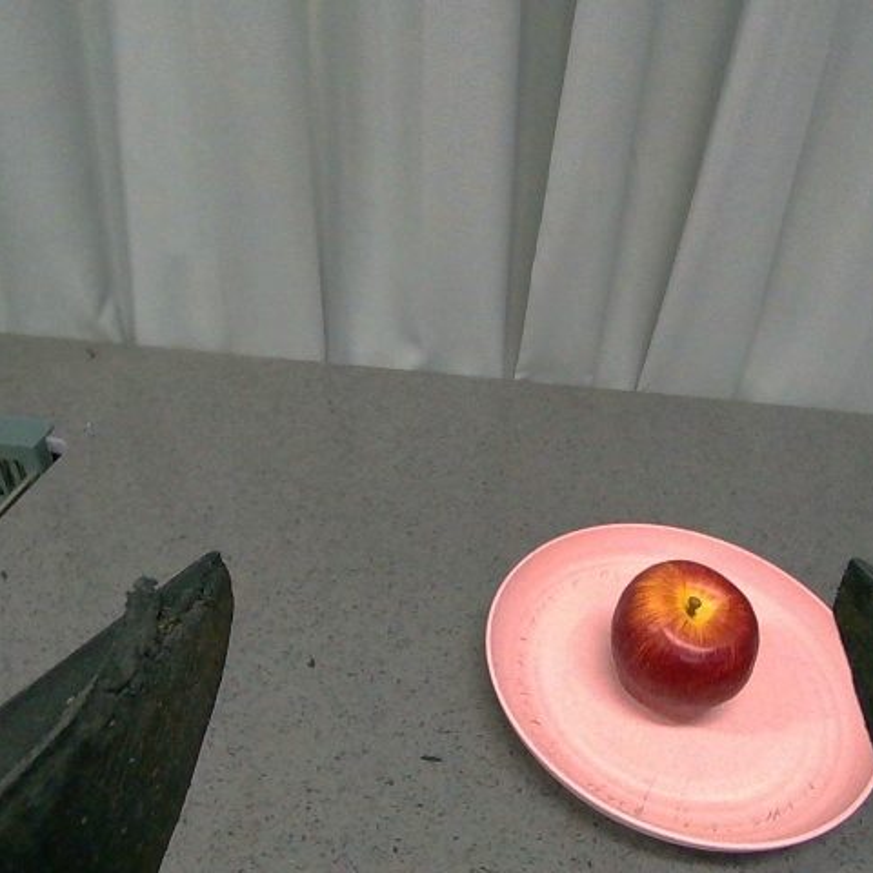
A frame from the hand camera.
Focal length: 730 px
To centre the apple in the photo, should the camera be panned left or right?
right
Compared with the spot now at the image centre, does the apple slip out of the picture earlier or later when the camera turns right?
later
